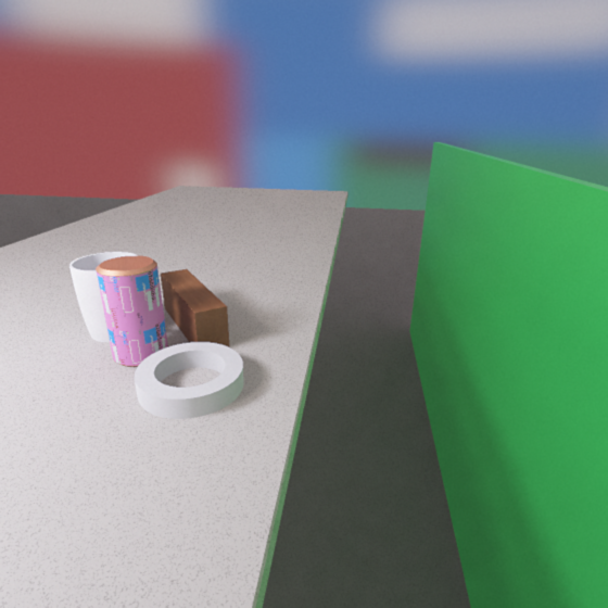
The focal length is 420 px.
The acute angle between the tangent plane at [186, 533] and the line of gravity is 90°.
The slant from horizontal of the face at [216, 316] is 90°.
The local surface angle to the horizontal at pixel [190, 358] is 90°.
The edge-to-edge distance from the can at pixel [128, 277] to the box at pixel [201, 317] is 0.029 m.
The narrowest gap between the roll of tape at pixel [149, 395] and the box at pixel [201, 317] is 0.009 m.
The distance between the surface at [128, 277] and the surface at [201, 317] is 0.098 m.
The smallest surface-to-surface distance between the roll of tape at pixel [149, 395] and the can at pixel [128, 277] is 0.013 m.
